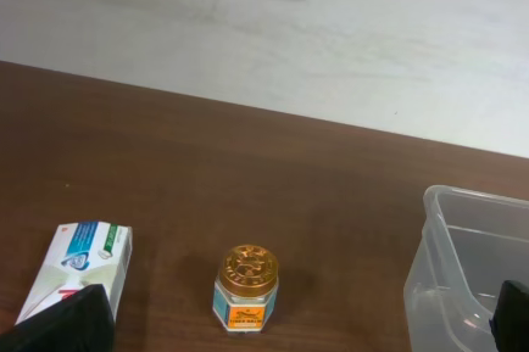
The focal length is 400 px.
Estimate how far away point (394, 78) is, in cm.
59.3
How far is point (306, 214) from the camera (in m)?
0.408
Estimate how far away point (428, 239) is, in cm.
26.6
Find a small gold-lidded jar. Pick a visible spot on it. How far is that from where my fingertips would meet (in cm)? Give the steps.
Where the fingertips would meet: at (304, 304), depth ≈ 9.5 cm
Small gold-lidded jar: at (248, 278), depth ≈ 25.5 cm
Forward = object depth - fingertip depth = 25.5 - 9.5 = 16.0 cm
Right of the fingertips ≈ -3.8 cm
Down from the fingertips ≈ 4.0 cm
Straight-line distance = √(forward² + right² + down²) = √(16.0² + (-3.8)² + 4.0²) = 16.9 cm
